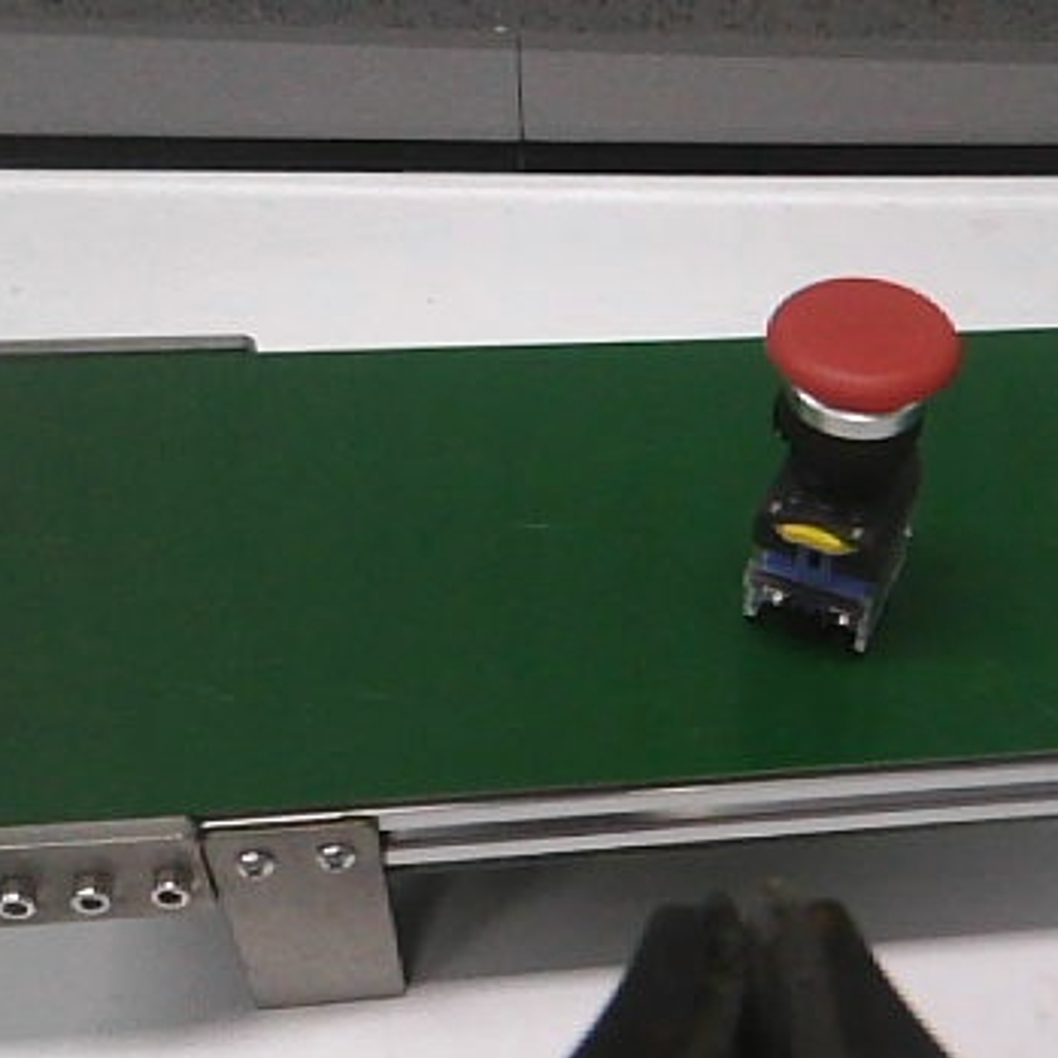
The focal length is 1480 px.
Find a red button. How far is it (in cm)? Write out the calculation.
Location: (868, 347)
Endpoints: (768, 345), (959, 345)
Size in the image = 959 − 768 = 191 px
True size ≈ 3.7 cm
Distance from the camera = focal length × true size ÷ size in the image = 1480 × 3.7 ÷ 191 = 28.7 cm
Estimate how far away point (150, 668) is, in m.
0.320
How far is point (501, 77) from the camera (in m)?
0.568
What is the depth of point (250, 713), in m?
0.314
